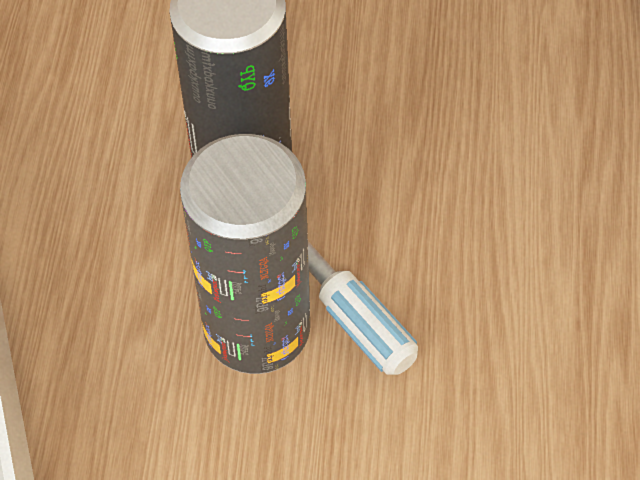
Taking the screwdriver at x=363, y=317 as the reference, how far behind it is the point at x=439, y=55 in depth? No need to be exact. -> 110 mm.
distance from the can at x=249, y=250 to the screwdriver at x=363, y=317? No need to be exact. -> Looks like 113 mm.
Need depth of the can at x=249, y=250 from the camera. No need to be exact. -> The can at x=249, y=250 sits about 611 mm away.
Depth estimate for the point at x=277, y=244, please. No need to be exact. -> Its depth is about 615 mm.
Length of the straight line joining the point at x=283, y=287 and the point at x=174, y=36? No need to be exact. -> About 127 mm apart.
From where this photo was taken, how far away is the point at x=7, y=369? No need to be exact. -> I'd estimate 687 mm.
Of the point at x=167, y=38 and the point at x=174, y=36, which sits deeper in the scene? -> Probably the point at x=167, y=38.
